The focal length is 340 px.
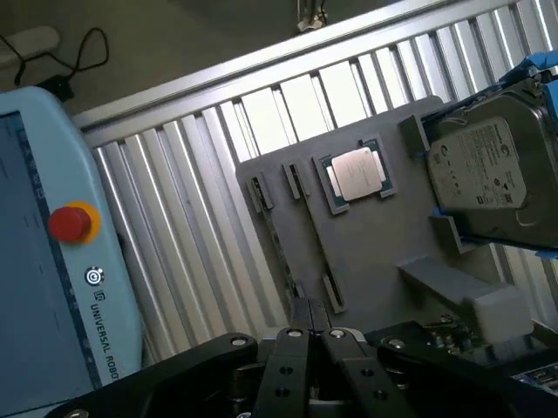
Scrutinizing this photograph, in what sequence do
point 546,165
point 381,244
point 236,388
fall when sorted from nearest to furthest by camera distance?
point 236,388 < point 546,165 < point 381,244

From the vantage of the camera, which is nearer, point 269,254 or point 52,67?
point 269,254

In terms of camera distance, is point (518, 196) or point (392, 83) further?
point (392, 83)

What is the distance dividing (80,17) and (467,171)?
137.1 centimetres

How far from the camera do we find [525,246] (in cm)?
22.6

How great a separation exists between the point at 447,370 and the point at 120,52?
1.354 meters

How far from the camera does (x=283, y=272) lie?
334mm

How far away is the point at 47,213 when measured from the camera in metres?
0.299

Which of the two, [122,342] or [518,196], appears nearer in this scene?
[518,196]

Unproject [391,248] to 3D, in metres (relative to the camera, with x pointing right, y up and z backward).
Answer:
(0.109, -0.034, -0.329)

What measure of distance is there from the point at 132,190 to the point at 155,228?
0.144ft

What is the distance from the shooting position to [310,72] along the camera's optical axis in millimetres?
332

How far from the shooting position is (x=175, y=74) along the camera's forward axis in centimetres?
116.2

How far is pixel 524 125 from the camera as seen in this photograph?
0.624ft

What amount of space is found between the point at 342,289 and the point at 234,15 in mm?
1129

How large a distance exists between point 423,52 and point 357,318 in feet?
0.870

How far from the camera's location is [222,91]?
332 mm

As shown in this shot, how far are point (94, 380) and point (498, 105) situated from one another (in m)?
0.384

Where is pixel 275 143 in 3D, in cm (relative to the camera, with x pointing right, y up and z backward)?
(-0.2, 6.8, -33.3)

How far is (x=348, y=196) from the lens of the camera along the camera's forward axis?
0.314 metres

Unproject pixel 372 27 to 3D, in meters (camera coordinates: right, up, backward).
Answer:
(0.092, 0.180, -0.330)

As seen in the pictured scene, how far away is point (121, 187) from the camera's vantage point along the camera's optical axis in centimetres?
33.7

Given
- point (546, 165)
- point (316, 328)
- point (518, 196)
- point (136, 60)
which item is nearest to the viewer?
point (316, 328)
